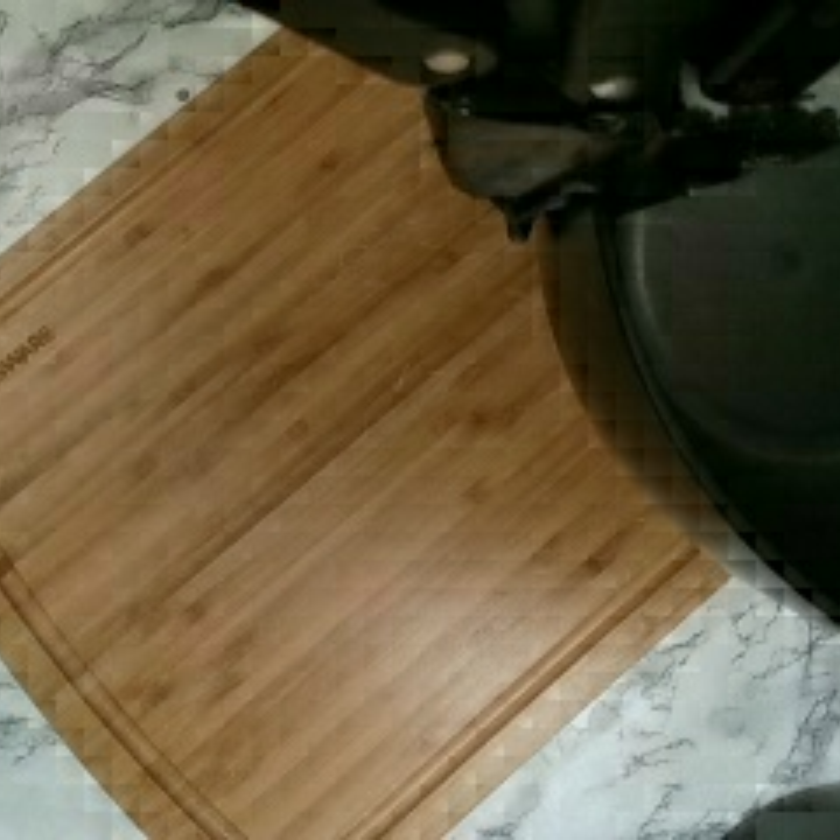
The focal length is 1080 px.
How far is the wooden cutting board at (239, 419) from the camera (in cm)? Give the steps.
True span ≈ 29.6 cm
Opposite edges: (67, 204), (515, 764)
Apparent span = sqrt((515 - 67)^2 + (764 - 204)^2) = 717 px
Depth = focal length * true span / apparent span = 1080 * 29.6 / 717 = 44.6 cm
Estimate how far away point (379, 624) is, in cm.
42.3
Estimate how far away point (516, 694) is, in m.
0.417
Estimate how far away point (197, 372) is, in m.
0.446
